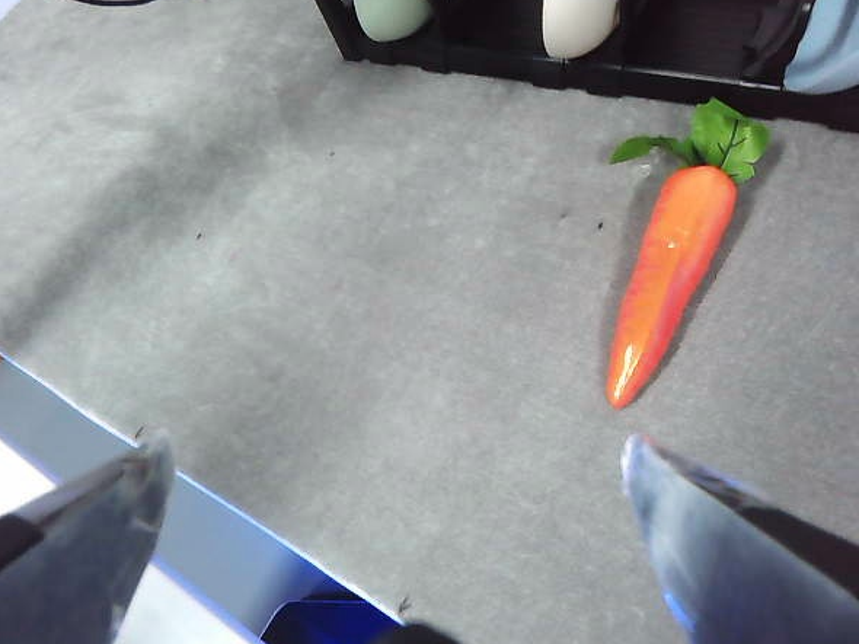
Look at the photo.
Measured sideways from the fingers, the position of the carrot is 154 millimetres to the right.
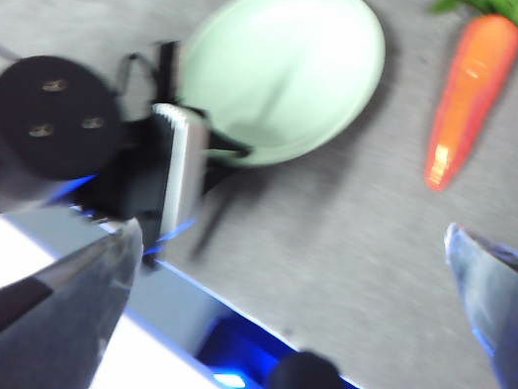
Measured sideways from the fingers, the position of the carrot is 144 millimetres to the right.
